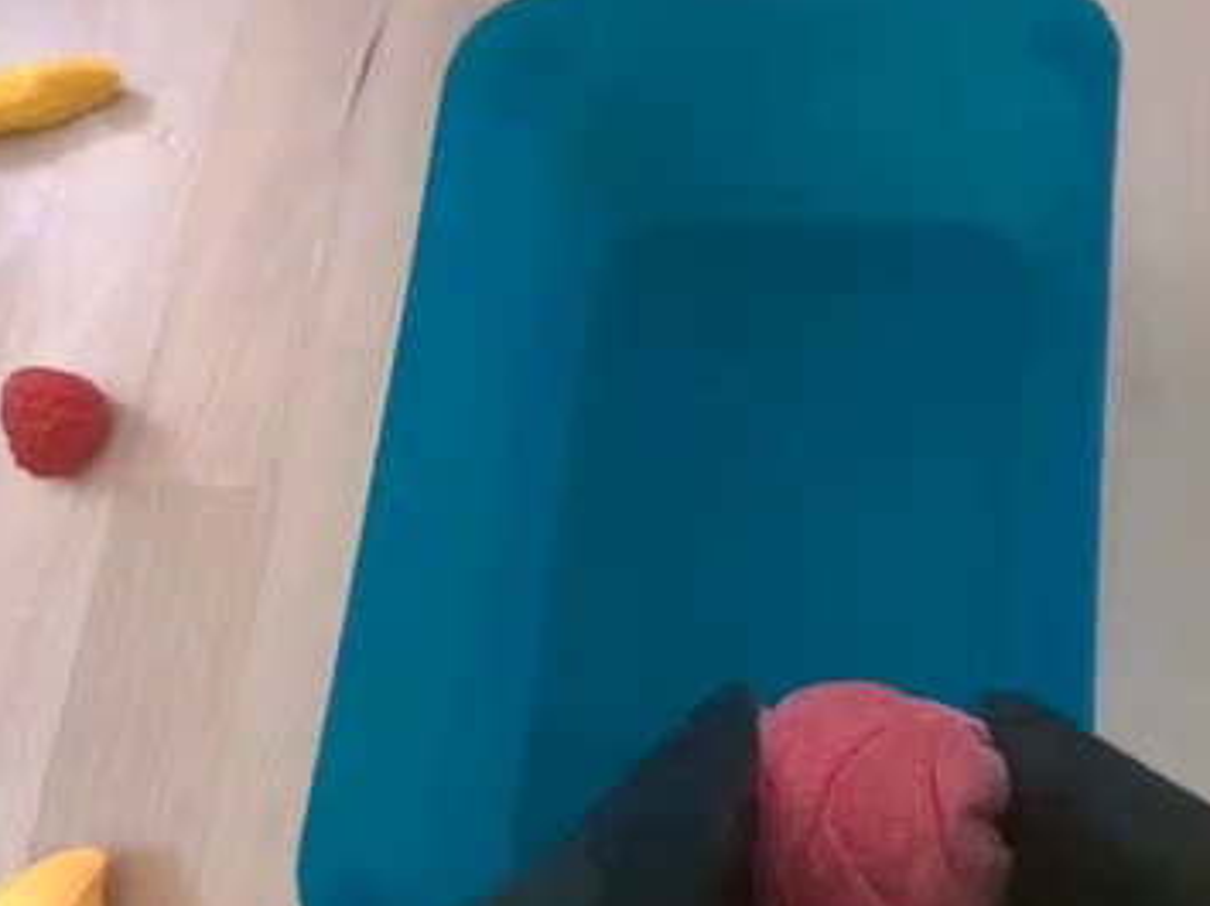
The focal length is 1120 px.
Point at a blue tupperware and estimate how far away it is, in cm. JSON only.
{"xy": [685, 377], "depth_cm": 26.8}
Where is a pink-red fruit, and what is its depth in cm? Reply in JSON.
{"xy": [876, 853], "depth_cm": 8.9}
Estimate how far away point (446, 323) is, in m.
0.217
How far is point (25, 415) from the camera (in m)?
0.274
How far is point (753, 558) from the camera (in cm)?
25.5
